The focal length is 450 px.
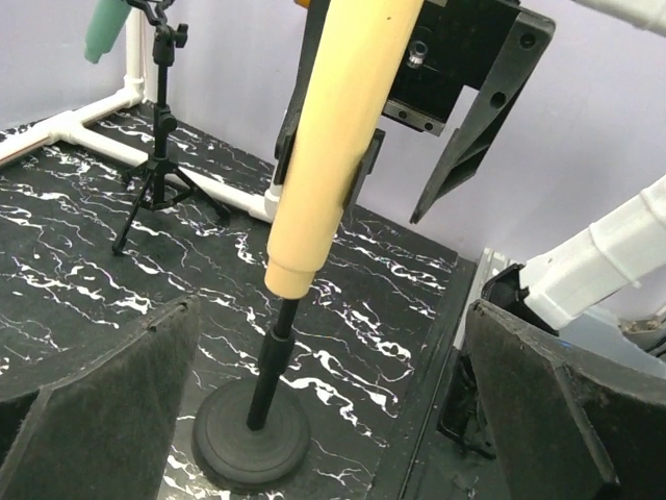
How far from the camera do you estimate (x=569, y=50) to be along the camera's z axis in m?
0.58

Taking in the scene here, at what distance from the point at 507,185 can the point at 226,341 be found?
49.2 centimetres

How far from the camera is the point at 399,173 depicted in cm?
76.2

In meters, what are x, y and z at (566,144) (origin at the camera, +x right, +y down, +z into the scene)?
(0.340, -0.153, 0.647)

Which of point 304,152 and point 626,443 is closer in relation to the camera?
point 626,443

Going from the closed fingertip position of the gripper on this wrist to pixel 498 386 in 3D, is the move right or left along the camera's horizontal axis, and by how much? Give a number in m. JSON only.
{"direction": "right", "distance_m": 0.045}

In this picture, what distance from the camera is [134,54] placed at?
32.01 inches

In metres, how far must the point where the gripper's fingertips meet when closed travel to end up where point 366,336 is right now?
0.42

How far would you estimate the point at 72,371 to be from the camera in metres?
0.09

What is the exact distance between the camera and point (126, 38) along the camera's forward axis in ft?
2.60

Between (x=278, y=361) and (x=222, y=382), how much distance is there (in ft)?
0.47

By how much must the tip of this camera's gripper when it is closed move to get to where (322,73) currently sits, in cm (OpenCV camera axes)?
(-0.4, -9.1, 3.4)

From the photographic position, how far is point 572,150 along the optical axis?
64.8 centimetres

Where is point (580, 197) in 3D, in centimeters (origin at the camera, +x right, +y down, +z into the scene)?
(37.6, -8.0, 67.7)

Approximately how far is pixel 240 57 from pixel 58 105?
321mm

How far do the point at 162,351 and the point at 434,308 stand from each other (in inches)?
21.74

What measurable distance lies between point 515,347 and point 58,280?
52.8 centimetres

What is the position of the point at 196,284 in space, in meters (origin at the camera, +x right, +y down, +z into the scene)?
(-0.167, 0.043, 0.552)

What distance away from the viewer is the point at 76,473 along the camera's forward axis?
0.08 metres

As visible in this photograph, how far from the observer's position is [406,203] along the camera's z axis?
777 millimetres

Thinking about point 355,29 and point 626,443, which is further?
point 355,29

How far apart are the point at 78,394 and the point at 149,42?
36.51 inches

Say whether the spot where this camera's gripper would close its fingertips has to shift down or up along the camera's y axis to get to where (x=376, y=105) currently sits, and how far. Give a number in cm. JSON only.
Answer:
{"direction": "up", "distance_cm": 7.9}

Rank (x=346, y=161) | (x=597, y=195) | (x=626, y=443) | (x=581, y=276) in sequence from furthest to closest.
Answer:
(x=597, y=195)
(x=581, y=276)
(x=346, y=161)
(x=626, y=443)

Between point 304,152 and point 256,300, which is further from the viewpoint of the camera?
point 256,300

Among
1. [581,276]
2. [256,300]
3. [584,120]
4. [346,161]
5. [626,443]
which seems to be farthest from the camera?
[584,120]

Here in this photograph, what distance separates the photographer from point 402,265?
0.69 meters
